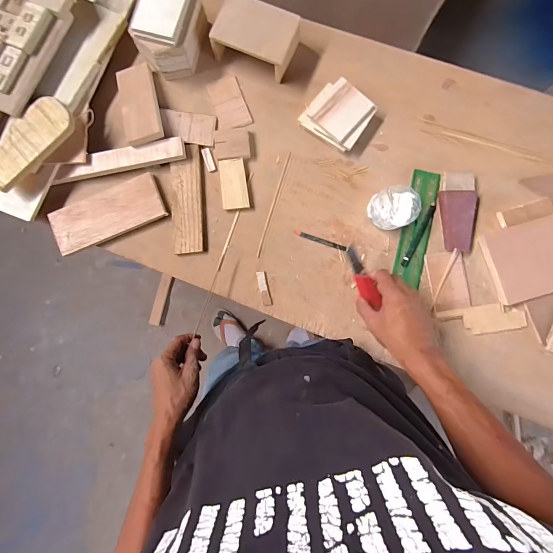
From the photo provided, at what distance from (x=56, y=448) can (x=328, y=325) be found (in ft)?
4.401

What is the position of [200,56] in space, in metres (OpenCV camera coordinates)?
(-0.140, -0.406, 0.567)

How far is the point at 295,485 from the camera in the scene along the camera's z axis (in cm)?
26.3

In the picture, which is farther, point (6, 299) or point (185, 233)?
point (6, 299)

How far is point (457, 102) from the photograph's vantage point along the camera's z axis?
22.77 inches

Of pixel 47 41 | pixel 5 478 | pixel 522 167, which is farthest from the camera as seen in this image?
pixel 5 478

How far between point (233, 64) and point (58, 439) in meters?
1.477

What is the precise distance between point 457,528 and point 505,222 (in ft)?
1.652

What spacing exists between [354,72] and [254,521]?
64.2 centimetres

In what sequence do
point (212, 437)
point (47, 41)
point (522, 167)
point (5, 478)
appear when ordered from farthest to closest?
point (5, 478), point (522, 167), point (47, 41), point (212, 437)

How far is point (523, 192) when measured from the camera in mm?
578

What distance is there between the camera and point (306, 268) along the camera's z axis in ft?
1.899

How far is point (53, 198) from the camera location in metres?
0.564

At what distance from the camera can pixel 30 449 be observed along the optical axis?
1.315 m

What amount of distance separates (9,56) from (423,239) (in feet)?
2.429

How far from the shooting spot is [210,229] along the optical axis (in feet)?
1.903

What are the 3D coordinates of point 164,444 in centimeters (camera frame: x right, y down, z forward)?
(-14.5, 21.0, 44.4)

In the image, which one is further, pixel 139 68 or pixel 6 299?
pixel 6 299

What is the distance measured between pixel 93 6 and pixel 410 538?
0.792 meters

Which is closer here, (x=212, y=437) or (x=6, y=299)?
(x=212, y=437)

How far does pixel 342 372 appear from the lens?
1.328ft

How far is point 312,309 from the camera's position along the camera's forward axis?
0.581 meters

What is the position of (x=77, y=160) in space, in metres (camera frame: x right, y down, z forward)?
(-0.347, -0.204, 0.544)
